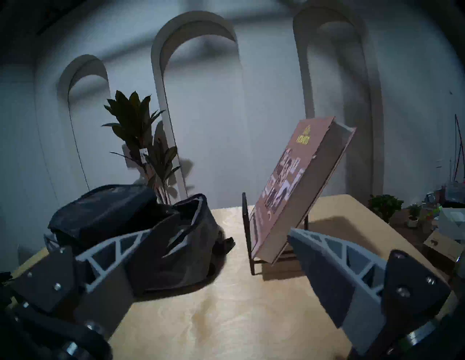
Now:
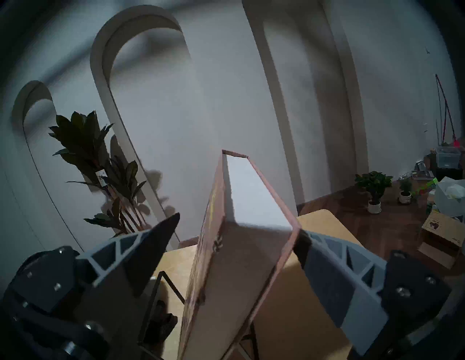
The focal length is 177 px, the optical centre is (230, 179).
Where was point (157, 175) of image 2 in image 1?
[189, 165]
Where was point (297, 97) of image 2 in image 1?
[327, 116]
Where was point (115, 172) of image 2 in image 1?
[156, 153]
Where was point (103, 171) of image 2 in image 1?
[146, 149]
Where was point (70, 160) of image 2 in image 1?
[119, 134]
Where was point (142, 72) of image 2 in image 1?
[194, 71]
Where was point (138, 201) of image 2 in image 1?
[169, 184]
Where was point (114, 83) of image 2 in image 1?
[168, 75]
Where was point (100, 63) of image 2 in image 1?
[158, 55]
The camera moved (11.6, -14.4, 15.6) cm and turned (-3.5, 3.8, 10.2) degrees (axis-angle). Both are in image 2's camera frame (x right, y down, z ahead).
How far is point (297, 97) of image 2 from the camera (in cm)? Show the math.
Match in image 1: (327, 116)
Lens distortion: too large to triangulate
Estimated depth ~ 151.6 cm
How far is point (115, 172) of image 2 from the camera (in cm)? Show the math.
Match in image 1: (156, 153)
Lens distortion: too large to triangulate
Estimated depth ~ 137.7 cm
